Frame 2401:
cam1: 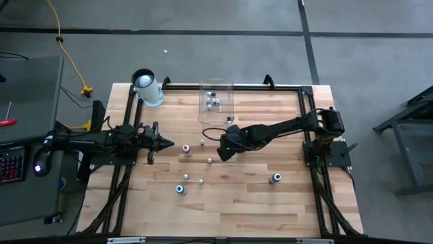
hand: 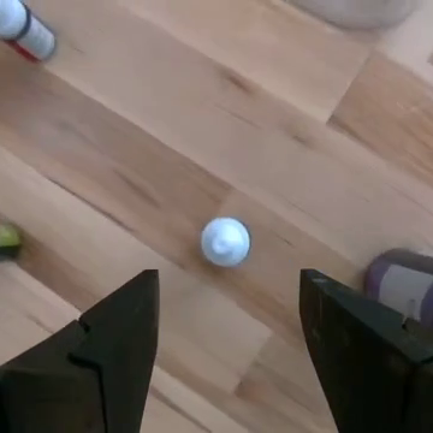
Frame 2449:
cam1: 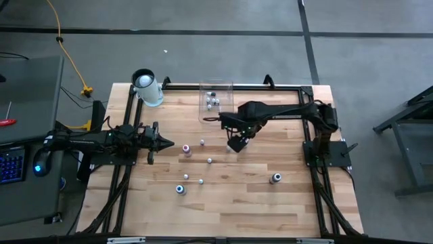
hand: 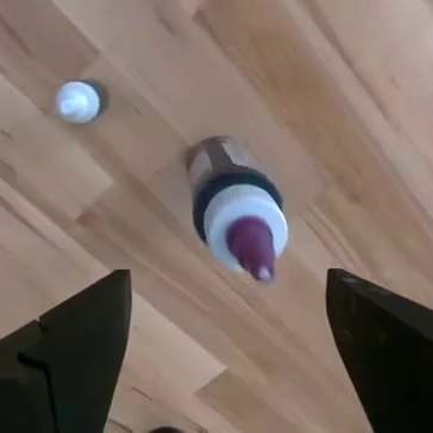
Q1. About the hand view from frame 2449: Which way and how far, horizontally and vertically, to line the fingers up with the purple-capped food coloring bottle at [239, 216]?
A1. 5 millimeters to the right and 12 millimeters up

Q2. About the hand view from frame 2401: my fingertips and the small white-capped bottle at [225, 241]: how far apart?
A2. 24 millimeters

